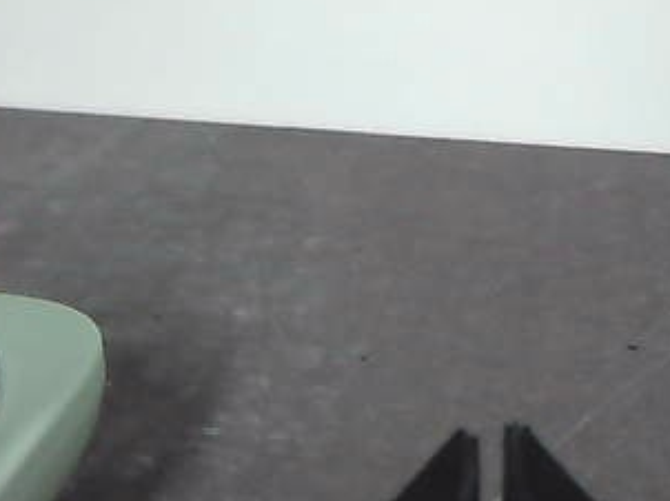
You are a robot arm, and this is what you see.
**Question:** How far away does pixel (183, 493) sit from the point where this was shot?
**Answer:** Approximately 0.376 metres

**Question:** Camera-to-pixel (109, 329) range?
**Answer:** Approximately 0.483 metres

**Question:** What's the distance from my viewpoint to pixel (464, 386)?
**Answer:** Approximately 0.435 metres

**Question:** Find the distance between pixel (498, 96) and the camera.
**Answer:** Approximately 0.719 metres

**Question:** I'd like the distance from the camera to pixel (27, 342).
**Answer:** Approximately 0.361 metres

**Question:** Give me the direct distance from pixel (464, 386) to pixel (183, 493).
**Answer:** Approximately 0.128 metres

